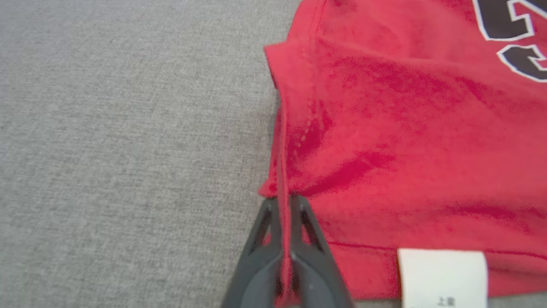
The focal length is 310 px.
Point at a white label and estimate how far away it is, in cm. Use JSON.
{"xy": [444, 284], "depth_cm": 9.1}
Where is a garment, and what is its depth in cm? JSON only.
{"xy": [490, 116], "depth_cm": 13.5}
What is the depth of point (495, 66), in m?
0.174
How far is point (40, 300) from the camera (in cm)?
9.7
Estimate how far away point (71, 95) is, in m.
0.150
